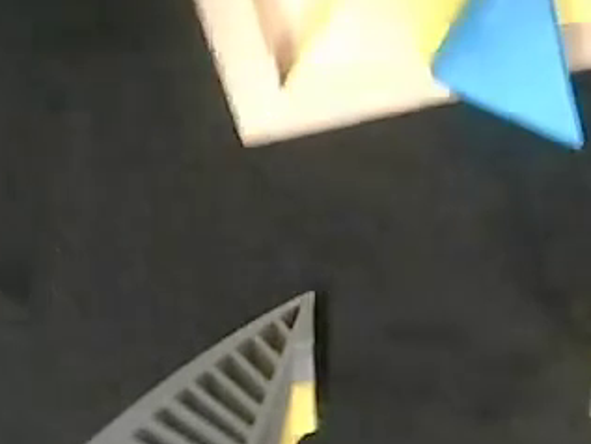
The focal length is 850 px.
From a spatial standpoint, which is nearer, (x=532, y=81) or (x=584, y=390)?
(x=532, y=81)

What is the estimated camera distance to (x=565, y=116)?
0.503 feet

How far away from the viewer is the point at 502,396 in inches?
8.33

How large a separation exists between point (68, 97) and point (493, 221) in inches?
3.73

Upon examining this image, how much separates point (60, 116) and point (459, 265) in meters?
0.09

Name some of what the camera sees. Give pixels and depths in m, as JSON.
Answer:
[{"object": "blue triangle", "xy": [509, 41], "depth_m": 0.150}]

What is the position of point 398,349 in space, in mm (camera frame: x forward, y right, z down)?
(206, 25, 31)

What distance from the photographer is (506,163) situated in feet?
0.59

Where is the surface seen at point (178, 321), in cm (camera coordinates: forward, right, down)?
(20.6, -2.8, 2.4)

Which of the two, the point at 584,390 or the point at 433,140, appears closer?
the point at 433,140

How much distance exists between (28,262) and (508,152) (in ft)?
0.36

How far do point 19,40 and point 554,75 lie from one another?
0.10 m

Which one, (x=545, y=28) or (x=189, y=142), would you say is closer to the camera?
(x=545, y=28)

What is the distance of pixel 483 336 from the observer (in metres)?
0.20

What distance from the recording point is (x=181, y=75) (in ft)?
0.57

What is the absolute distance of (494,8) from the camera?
0.486 feet

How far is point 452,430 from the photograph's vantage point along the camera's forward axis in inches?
8.57

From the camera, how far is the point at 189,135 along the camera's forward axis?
182mm
